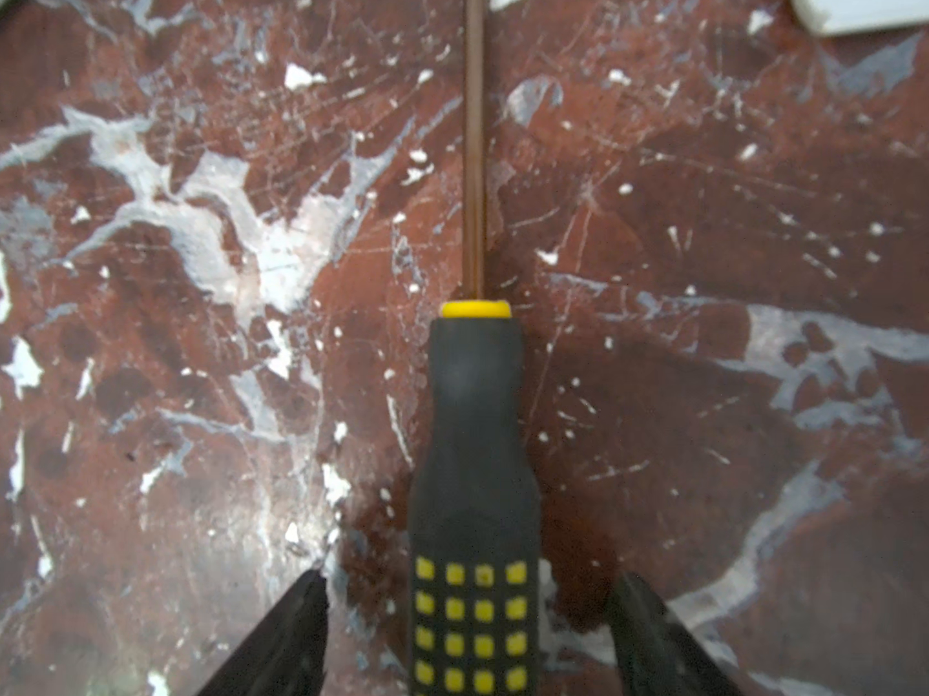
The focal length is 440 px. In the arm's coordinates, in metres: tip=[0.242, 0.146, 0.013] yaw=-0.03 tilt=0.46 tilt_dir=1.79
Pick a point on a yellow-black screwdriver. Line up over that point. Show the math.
Yellow-black screwdriver: pixel (473, 488)
Where the gripper would land: (458, 592)
Offset right in the picture ≈ 0.005 m
Offset up in the picture ≈ 0.026 m
Picture right, in the arm's axes = (cos(yaw), sin(yaw)) = (cos(-0.03), sin(-0.03)) = (1.000, -0.030)
Picture up, in the arm's axes = (-sin(yaw), cos(yaw)) = (0.030, 1.000)
Move = offset right × picture right + offset up × picture up = 0.005 × (1.000, -0.030) + 0.026 × (0.030, 1.000) = (0.006, 0.026) m
Goal = tip + move = (0.242, 0.146) + (0.006, 0.026) = (0.248, 0.172) m
Distance to move = √(0.006² + 0.026²) = 0.027 m
Lined up to begin with (within 0.02 m)? 0.027 ≥ 0.02, so no
